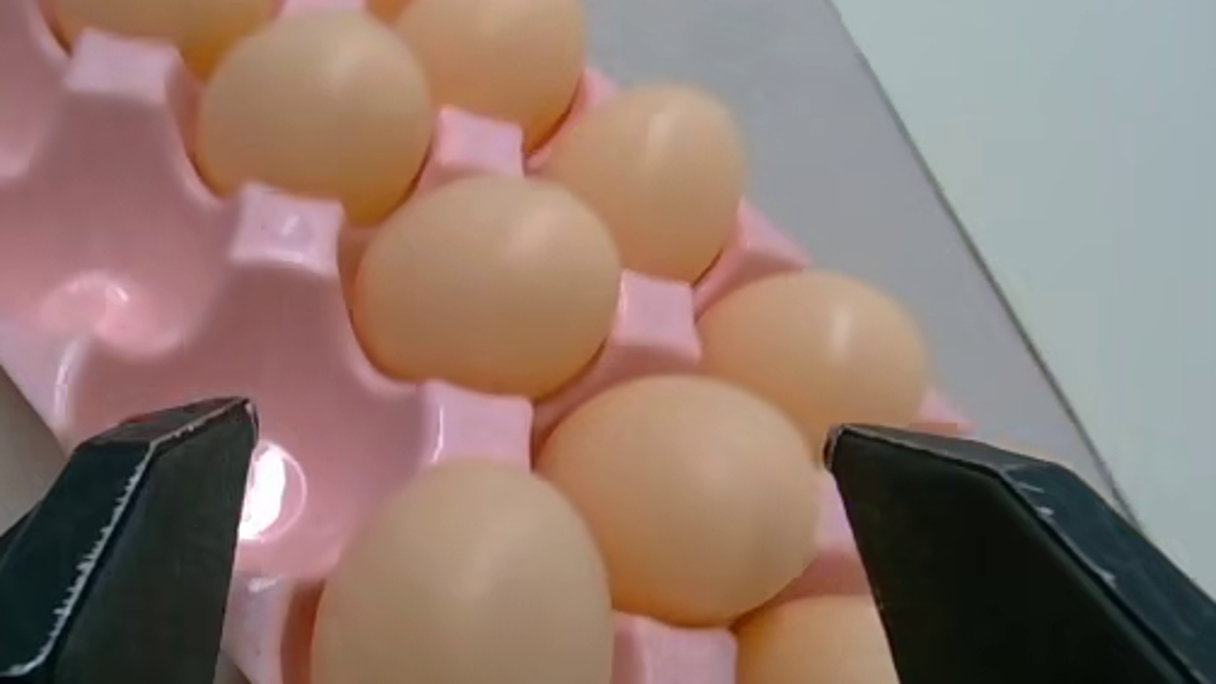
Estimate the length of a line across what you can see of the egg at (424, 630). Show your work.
True span: about 3.7 cm
Opposite edges: (318, 613), (611, 660)
Span in pixels = sqrt((611 - 318)^2 + (660 - 613)^2) = 297 px
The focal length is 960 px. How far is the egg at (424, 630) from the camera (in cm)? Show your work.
Distance = focal length * true span / span in pixels = 960 * 3.7 / 297 = 12.0 cm
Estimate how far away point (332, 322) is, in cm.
15.2
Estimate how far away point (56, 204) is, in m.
0.16
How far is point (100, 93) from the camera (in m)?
0.16
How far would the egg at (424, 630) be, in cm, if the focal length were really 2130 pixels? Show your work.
Distance = focal length * true span / span in pixels = 2130 * 3.7 / 297 = 26.5 cm
